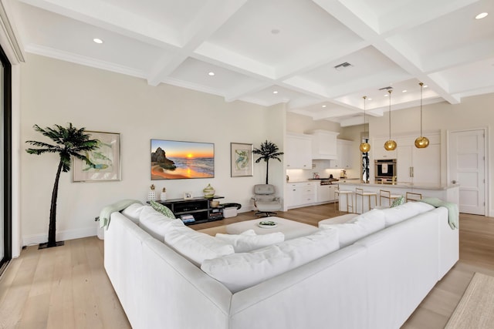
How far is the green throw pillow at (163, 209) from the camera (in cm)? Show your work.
Edge pixels: (147, 202), (175, 217)
Real size ≈ 40.5 cm
Size in the image = √((175 − 147)² + (217 − 202)²) = 32 px
Focal length ≈ 240 px
Depth = focal length × real size / size in the image = 240 × 40.5 / 32 = 303.8 cm
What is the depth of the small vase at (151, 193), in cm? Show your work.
Edge pixels: (151, 184), (152, 200)
Real size ≈ 34.3 cm
Size in the image = √((152 − 151)² + (200 − 184)²) = 16 px
Depth = focal length × real size / size in the image = 240 × 34.3 / 16 = 514.5 cm
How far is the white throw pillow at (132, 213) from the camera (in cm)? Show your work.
Edge pixels: (144, 205), (136, 223)
Real size ≈ 22.0 cm
Size in the image = √((144 − 136)² + (223 − 205)²) = 20 px
Depth = focal length × real size / size in the image = 240 × 22.0 / 20 = 264.0 cm
